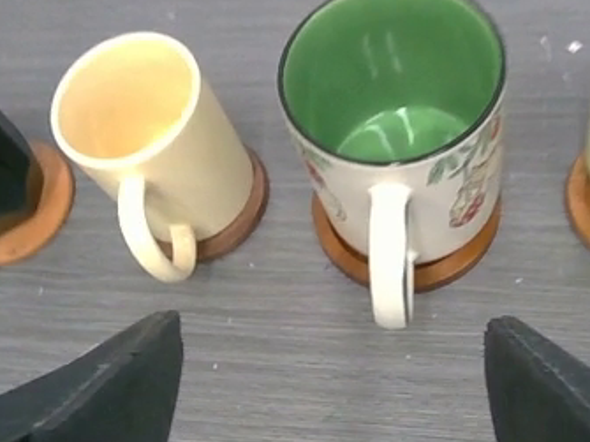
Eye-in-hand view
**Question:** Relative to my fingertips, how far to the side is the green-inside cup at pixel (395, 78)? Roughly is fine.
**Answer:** Maybe 3 cm to the right.

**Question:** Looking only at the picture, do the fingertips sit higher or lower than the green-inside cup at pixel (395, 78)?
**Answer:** In the picture, the fingertips appear lower than the green-inside cup at pixel (395, 78).

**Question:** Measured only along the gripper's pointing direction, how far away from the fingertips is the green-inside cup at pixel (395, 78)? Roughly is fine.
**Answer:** 22 cm from the fingertips.

